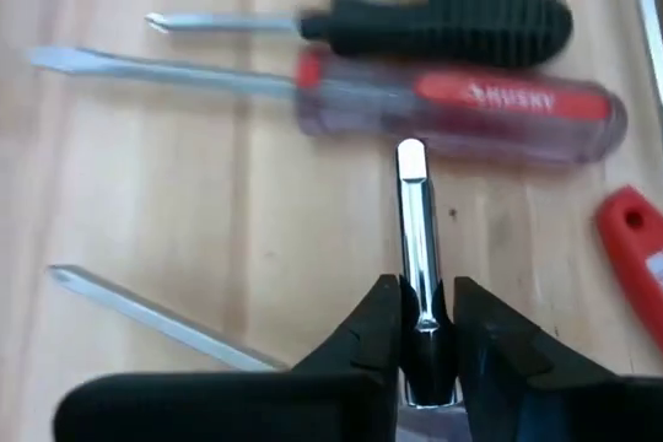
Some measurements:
(1) the small silvery metal bar at (x=414, y=221) relative to the jaws, all three axes please
a: left 0 centimeters, down 2 centimeters and back 0 centimeters
b: left 0 centimeters, up 2 centimeters and back 0 centimeters
Solution: b: left 0 centimeters, up 2 centimeters and back 0 centimeters
(2) sideways move needed to align with the black-handled screwdriver at (x=452, y=30)? Round it.
Solution: right 1 centimeter
(3) How far do you have to raise or lower the gripper, in its own frame, to point straight at the black-handled screwdriver at (x=452, y=30)?
a: down 7 centimeters
b: up 7 centimeters
Solution: b: up 7 centimeters
